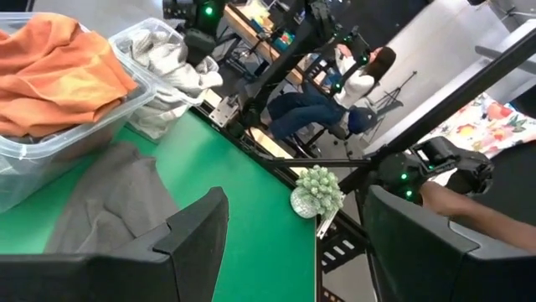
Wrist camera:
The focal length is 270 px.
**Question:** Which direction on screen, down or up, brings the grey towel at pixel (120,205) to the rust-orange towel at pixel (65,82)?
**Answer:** Up.

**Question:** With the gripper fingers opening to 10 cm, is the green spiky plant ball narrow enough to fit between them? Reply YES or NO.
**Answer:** NO.

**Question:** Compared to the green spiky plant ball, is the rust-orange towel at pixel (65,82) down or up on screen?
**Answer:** Up.

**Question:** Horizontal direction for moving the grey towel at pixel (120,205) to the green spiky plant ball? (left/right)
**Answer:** Right.

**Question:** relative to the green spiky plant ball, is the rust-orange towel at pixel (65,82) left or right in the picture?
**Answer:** Left.

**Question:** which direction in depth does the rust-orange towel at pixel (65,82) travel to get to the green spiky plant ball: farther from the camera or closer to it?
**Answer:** Farther.

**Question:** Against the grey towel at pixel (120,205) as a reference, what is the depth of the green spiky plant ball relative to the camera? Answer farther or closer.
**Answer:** Farther.

